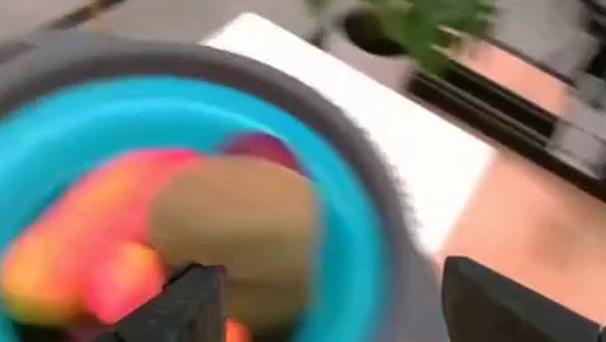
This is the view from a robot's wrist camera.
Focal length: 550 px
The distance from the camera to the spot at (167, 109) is 0.28 m.
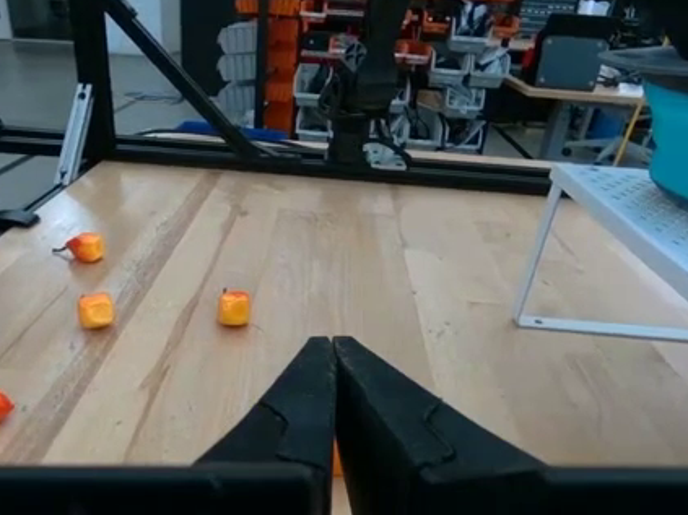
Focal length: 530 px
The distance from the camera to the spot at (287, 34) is 2.54 m.
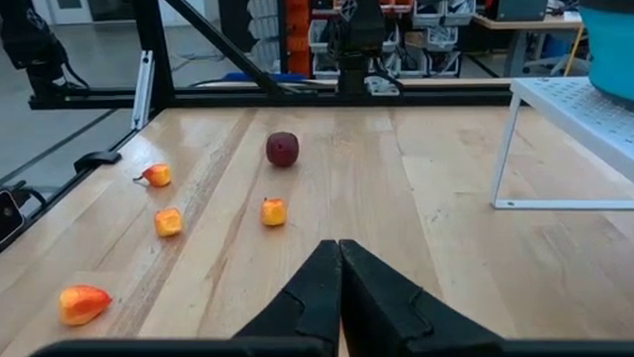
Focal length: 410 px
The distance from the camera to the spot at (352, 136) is 0.63 m.
